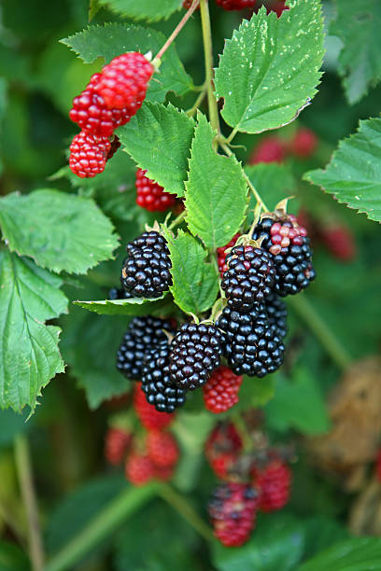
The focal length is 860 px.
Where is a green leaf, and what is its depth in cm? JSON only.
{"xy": [214, 190], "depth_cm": 29.4}
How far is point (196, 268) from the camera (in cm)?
29.3
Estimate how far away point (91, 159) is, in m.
0.29
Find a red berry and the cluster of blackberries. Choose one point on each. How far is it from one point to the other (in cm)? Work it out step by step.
Red berry: pixel (96, 111), depth ~ 28.4 cm
Cluster of blackberries: pixel (106, 111), depth ~ 28.4 cm
Offset in the image plane ~ 0.3 cm
Depth offset = 28.4 - 28.4 = 0.0 cm
Straight-line distance = sqrt(offset in the image plane**2 + depth offset**2) = sqrt(0.3**2 + 0.0**2) = 0.3 cm
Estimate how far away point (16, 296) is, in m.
0.34
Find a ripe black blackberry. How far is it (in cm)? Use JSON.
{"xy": [288, 253], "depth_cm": 29.1}
